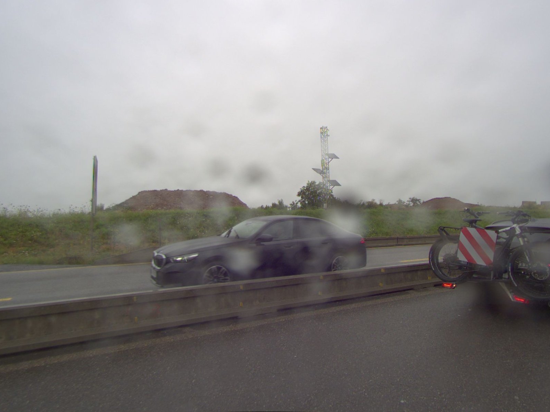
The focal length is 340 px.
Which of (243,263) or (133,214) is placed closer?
(243,263)

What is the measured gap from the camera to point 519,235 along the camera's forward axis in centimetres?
448

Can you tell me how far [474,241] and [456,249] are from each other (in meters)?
0.25

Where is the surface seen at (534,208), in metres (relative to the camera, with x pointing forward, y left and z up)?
(44.04, -33.13, -0.32)

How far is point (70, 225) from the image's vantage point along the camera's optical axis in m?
17.7

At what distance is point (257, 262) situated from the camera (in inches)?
259

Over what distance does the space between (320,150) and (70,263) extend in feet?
113

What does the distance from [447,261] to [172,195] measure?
30.0m

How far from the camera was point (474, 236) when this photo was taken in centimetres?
470

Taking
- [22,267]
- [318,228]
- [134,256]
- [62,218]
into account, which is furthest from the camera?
[62,218]

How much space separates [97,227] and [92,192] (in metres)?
6.01

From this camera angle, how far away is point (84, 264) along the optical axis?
10.0 metres

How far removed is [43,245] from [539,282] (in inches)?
710

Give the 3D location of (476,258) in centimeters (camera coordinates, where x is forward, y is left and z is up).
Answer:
(467, -274, -69)

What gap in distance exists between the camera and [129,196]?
101 ft

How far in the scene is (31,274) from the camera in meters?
8.33

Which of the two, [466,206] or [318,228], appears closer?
[466,206]

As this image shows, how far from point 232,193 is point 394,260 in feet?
112

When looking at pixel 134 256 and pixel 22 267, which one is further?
pixel 134 256

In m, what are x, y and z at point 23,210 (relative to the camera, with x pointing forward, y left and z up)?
(17.89, 13.51, -0.24)

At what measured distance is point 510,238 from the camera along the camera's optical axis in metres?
4.55

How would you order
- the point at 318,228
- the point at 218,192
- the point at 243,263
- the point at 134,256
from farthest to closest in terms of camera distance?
the point at 218,192 > the point at 134,256 > the point at 318,228 > the point at 243,263

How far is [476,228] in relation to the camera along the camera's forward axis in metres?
4.72
